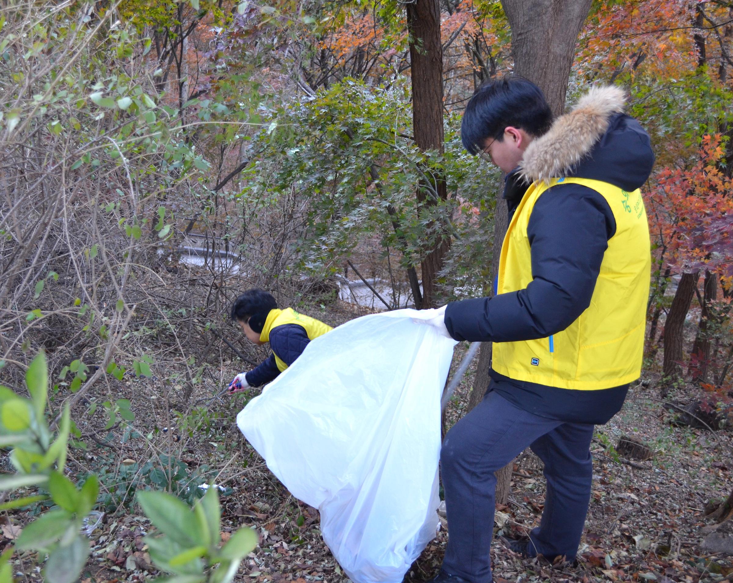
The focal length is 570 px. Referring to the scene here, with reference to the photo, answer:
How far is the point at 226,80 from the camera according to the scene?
283cm

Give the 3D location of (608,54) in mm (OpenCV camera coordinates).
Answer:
(2769, -2708, 6551)

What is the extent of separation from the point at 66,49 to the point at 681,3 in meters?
6.13

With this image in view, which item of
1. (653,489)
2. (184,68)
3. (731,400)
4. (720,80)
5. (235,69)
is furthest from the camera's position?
(184,68)

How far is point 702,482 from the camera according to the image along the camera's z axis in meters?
3.94

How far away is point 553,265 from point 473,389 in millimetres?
1313

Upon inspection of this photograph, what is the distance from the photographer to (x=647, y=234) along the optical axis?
1874mm

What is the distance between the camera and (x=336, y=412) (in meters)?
2.07

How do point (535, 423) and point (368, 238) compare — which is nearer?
point (535, 423)

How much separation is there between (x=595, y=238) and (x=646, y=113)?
5.76m

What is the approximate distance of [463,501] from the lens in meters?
1.82

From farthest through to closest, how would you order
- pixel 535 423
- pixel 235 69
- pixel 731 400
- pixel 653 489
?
1. pixel 731 400
2. pixel 653 489
3. pixel 235 69
4. pixel 535 423

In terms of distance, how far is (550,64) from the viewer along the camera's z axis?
2.39 m

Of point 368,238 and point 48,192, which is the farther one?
point 368,238

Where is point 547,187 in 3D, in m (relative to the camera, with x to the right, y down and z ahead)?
(0.55, -0.32, 1.74)

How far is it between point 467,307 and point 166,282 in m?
2.38

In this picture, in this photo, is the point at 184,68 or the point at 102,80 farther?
the point at 184,68

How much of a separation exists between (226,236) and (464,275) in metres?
1.69

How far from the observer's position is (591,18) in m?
6.02

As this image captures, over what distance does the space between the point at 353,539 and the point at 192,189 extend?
2.31 meters

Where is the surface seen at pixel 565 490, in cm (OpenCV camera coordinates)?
(74, 74, 212)

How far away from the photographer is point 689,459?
4.53m

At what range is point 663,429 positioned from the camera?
549 cm
